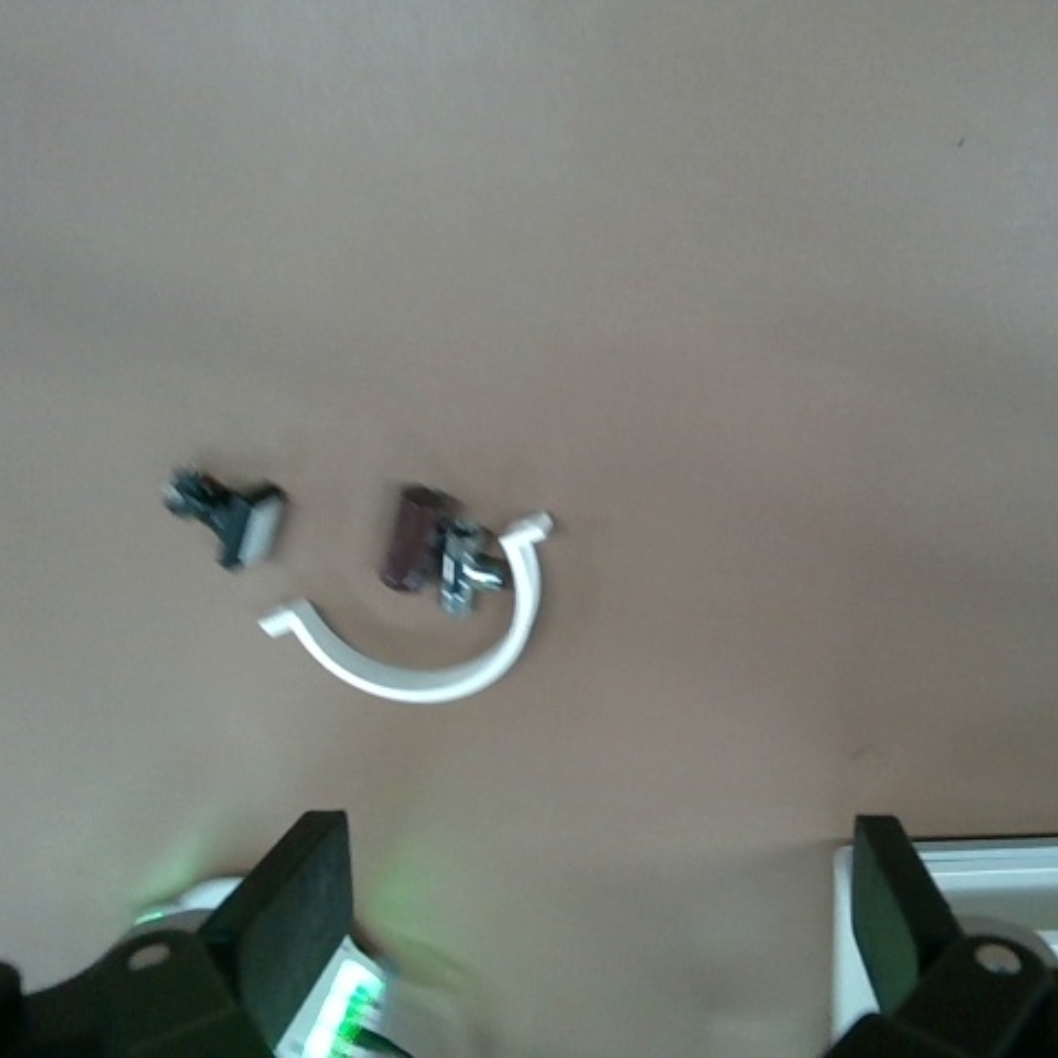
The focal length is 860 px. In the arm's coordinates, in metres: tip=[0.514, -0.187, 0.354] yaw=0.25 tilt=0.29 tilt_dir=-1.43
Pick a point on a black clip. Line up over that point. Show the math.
Black clip: pixel (232, 510)
Where the gripper would land: (655, 418)
Error right in the image ≈ -0.253 m
Error up in the image ≈ -0.047 m
Image right, in the arm's axes = (cos(yaw), sin(yaw)) = (cos(0.25), sin(0.25)) = (0.969, 0.247)
Image up, in the arm's axes = (-sin(yaw), cos(yaw)) = (-0.247, 0.969)
Move = error right × image right + error up × image up = -0.253 × (0.969, 0.247) + (-0.047) × (-0.247, 0.969) = (-0.234, -0.108) m
Target = tip + move = (0.514, -0.187) + (-0.234, -0.108) = (0.280, -0.295) m
Length of the move = √((-0.234)² + (-0.108)²) = 0.258 m
Lined up before the move (within 0.02 m)? 0.258 ≥ 0.02, so no
